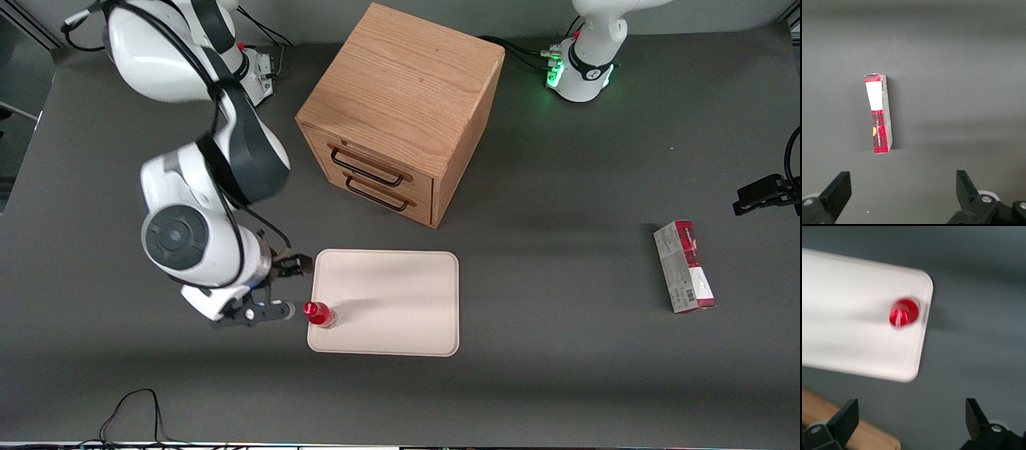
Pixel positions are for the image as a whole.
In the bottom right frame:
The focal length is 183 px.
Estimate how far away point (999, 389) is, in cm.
49.0
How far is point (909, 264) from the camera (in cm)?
40.4
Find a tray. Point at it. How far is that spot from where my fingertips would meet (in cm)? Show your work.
Where the fingertips would meet: at (910, 402), depth ≈ 15.5 cm
Tray: at (829, 315), depth ≈ 43.2 cm
Ahead = object depth - fingertip depth = 43.2 - 15.5 = 27.7 cm
Right of the fingertips ≈ -20.9 cm
Down from the fingertips ≈ -11.0 cm
Distance = √(ahead² + right² + down²) = √(27.7² + (-20.9)² + (-11.0)²) = 36.4 cm
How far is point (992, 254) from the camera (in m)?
0.40
